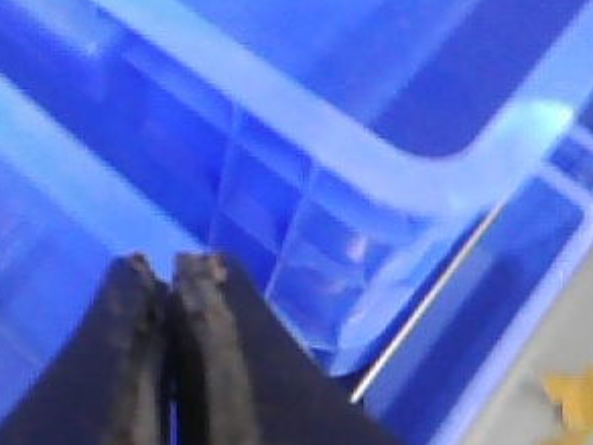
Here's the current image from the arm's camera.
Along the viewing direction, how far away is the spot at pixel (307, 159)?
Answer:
It's about 26.8 cm away.
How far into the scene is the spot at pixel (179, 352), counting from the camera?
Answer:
Somewhere near 11.3 cm.
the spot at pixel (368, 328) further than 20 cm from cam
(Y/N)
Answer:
Y.
